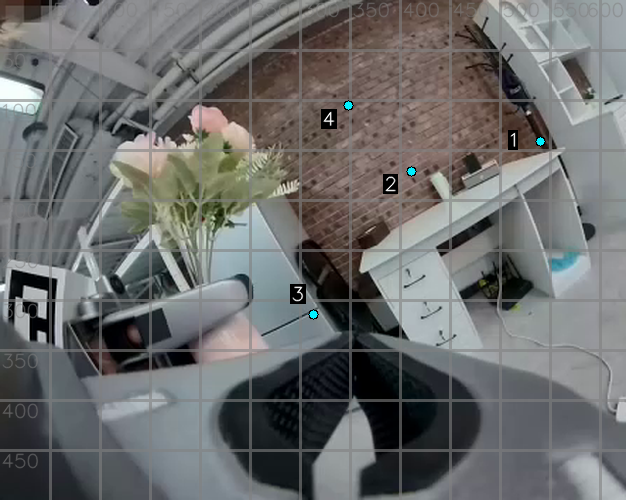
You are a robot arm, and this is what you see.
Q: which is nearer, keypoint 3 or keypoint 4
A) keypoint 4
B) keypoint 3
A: B) keypoint 3
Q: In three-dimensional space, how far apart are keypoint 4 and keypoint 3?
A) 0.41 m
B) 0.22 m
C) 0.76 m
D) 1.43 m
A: D) 1.43 m
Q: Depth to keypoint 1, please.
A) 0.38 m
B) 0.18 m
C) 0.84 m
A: C) 0.84 m
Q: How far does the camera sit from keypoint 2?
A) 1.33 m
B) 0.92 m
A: A) 1.33 m
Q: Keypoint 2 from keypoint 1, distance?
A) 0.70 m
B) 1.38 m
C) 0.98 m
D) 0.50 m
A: C) 0.98 m
